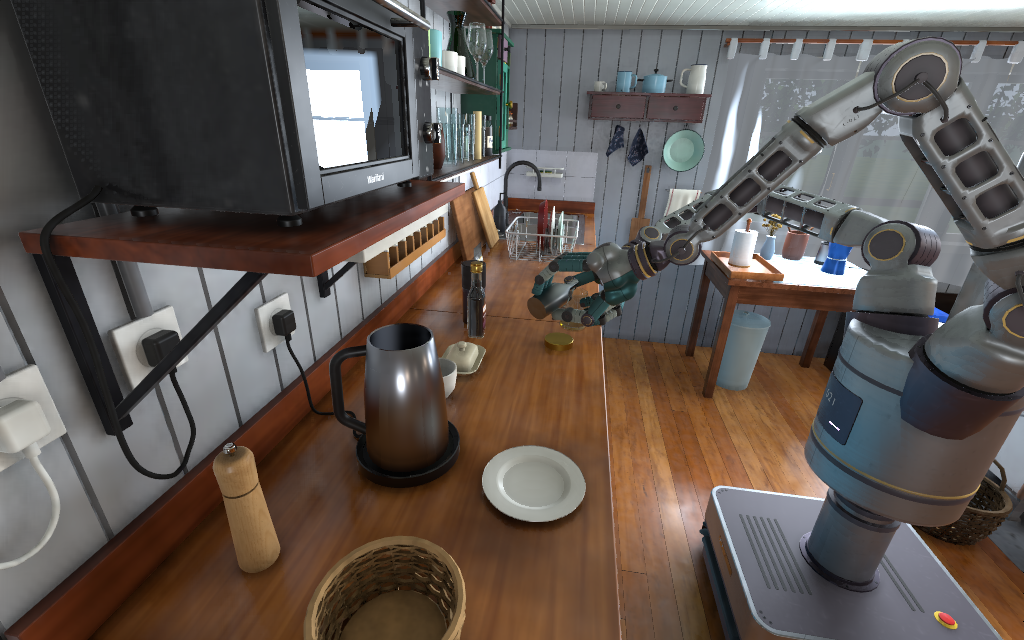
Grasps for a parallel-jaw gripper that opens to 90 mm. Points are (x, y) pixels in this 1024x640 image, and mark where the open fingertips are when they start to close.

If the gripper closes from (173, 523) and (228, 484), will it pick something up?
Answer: No

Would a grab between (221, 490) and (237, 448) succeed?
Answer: Yes

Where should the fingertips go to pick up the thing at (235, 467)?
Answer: [[204, 479], [263, 458]]

